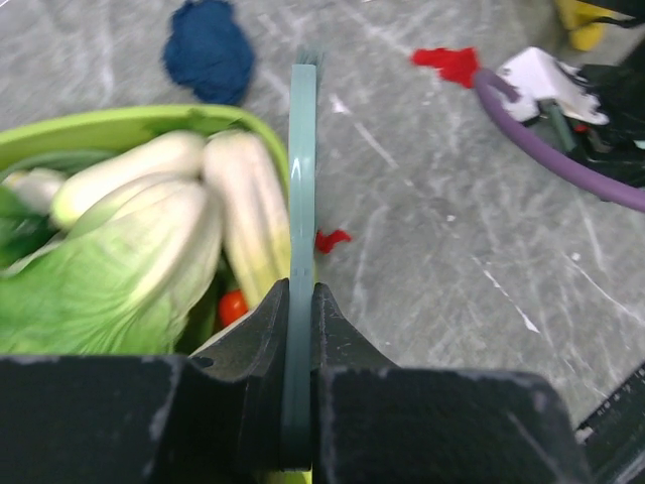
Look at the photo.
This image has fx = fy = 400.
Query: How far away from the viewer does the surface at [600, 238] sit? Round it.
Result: About 16 inches.
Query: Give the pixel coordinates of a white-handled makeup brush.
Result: Not in this picture.
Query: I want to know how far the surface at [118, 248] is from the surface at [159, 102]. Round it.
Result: About 8 inches.
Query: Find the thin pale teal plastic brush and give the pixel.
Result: [303, 171]
